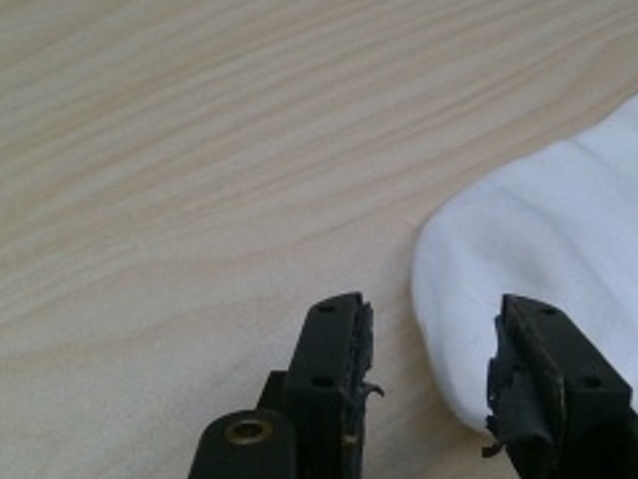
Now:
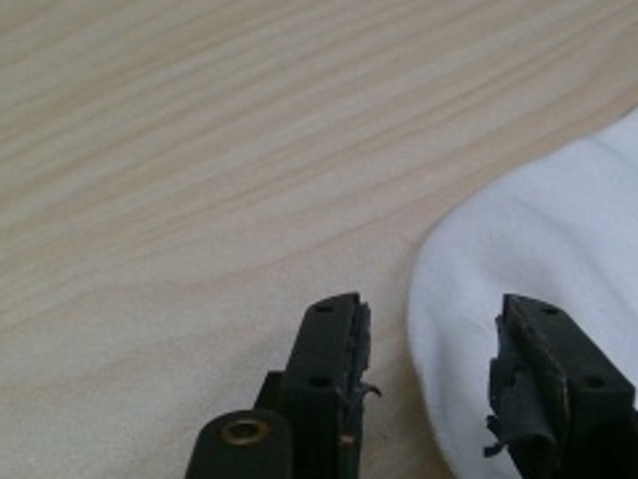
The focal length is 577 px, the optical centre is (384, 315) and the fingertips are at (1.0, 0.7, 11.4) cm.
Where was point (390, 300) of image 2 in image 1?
[395, 276]
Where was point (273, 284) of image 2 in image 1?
[294, 261]
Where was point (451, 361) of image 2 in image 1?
[454, 326]
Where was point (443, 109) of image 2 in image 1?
[439, 114]
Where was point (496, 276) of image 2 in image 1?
[488, 255]
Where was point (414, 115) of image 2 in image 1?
[414, 119]
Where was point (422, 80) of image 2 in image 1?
[420, 89]
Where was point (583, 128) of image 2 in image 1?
[563, 131]
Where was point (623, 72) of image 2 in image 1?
[598, 84]
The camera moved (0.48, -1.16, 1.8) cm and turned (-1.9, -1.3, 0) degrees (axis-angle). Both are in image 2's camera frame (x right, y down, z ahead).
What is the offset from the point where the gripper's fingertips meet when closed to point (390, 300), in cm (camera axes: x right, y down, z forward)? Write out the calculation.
Same point in image 1: (395, 276)
Lens distortion: small
Corrected for the turn = (395, 276) rotated by (1.9, 1.3, 0) degrees = (408, 257)
Disparity in y = 257 - 300 = -43 px
Pixels from centre = 257 - 315 = -58 px
Depth = (focal length * move down - pixels from centre * move ahead) / disparity = (577 * (-1.16) - (-58) * 1.8) / (-43) = (-669.32 - (-104.4)) / (-43) = -564.92 / (-43) = 13.1 cm
Right of the camera = (x - centre x) * depth / focal length = (390 - 384) * 13.1 / 577 = 0.1 cm
Down from the camera = (y - centre y) * depth / focal length = (300 - 315) * 13.1 / 577 = -0.3 cm
Offset = (right, down, depth) - fingertips = (0.1, -0.3, 13.1) - (1.0, 0.7, 11.4) = (-0.9, -1.0, 1.7) cm
Between the fingers? no
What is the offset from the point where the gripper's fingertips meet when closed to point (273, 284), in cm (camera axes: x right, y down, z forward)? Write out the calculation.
Same point in image 1: (294, 261)
Lens distortion: small
Corrected for the turn = (294, 261) rotated by (1.9, 1.3, 0) degrees = (307, 242)
Disparity in y = 242 - 284 = -42 px
Pixels from centre = 242 - 315 = -73 px
Depth = (focal length * move down - pixels from centre * move ahead) / disparity = (577 * (-1.16) - (-73) * 1.8) / (-42) = (-669.32 - (-131.4)) / (-42) = -537.92 / (-42) = 12.8 cm
Right of the camera = (x - centre x) * depth / focal length = (273 - 384) * 12.8 / 577 = -2.5 cm
Down from the camera = (y - centre y) * depth / focal length = (284 - 315) * 12.8 / 577 = -0.7 cm
Offset = (right, down, depth) - fingertips = (-2.5, -0.7, 12.8) - (1.0, 0.7, 11.4) = (-3.5, -1.4, 1.4) cm
Between the fingers? no
